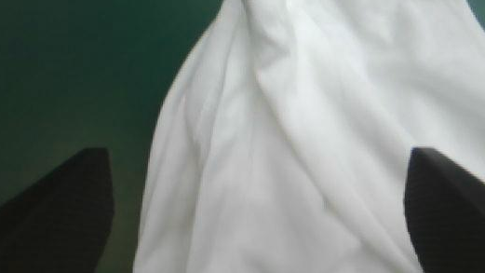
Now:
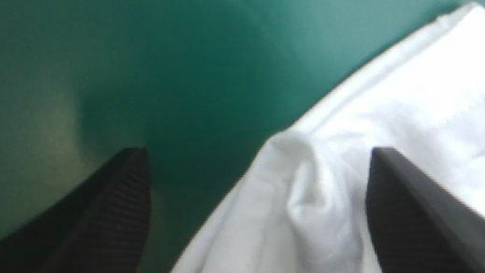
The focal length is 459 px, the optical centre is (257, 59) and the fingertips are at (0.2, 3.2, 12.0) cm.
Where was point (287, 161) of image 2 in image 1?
out of view
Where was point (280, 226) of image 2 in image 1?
[242, 27]
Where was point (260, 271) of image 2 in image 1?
[230, 54]
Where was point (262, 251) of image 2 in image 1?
[232, 42]
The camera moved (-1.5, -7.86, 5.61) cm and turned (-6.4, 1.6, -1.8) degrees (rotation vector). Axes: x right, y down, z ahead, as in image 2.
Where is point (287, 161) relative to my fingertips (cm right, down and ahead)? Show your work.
Same point in image 1: out of view, so can't triangulate
Estimated depth ≈ 13.1 cm
Right of the camera = (x − centre x) × depth / focal length = (287 − 257) × 13.1 / 459 = 0.9 cm
Down from the camera = (y − centre y) × depth / focal length = (161 − 59) × 13.1 / 459 = 2.9 cm
From the fingertips = (right, down, depth) − fingertips = (0.9, 2.9, 13.1) − (0.2, 3.2, 12.0) = (0.7, -0.3, 1.1) cm
Is that point where the fingertips would close? maybe
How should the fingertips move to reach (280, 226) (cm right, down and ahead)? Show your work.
Same point in image 1: (242, 27)
Lens distortion: small
Corrected for the turn = (242, 27) rotated by (6.4, -1.6, 1.8) degrees = (231, -26)
Disparity in y = -26 − 226 = -252 px
Pixels from centre = -26 − 59 = -85 px
Depth = (focal length × move down − pixels from centre × move ahead) / disparity = (459 × (-7.86) − (-85) × 5.61) / (-252) = (-3607.74 − (-476.85)) / (-252) = -3130.89 / (-252) = 12.4 cm
Right of the camera = (x − centre x) × depth / focal length = (280 − 257) × 12.4 / 459 = 0.6 cm
Down from the camera = (y − centre y) × depth / focal length = (226 − 59) × 12.4 / 459 = 4.5 cm
From the fingertips = (right, down, depth) − fingertips = (0.6, 4.5, 12.4) − (0.2, 3.2, 12.0) = (0.4, 1.3, 0.4) cm
Is that point where the fingertips would close? maybe
